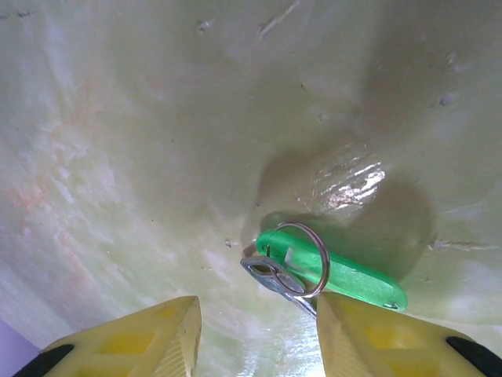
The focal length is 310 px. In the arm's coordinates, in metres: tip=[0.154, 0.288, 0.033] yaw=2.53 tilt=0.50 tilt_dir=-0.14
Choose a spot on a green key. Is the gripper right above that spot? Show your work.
Green key: at (353, 279)
Spot straight below the gripper: (280, 267)
Gap right in the picture ≈ 0.023 m
Gap up in the picture ≈ 0.007 m, ignoring height (the point only appears below the landing spot because of the viewpoint)
Picture right, in the arm's axes = (cos(yaw), sin(yaw)) = (cos(2.53), sin(2.53)) = (-0.819, 0.574)
Picture up, in the arm's axes = (-sin(yaw), cos(yaw)) = (-0.574, -0.819)
Move = gap right × picture right + gap up × picture up = 0.023 × (-0.819, 0.574) + 0.007 × (-0.574, -0.819) = (-0.023, 0.007) m
Goal = tip + move = (0.154, 0.288) + (-0.023, 0.007) = (0.131, 0.295) m
Length of the move = √((-0.023)² + 0.007²) = 0.024 m
Lined up (within 0.02 m)? 0.024 ≥ 0.02, so no
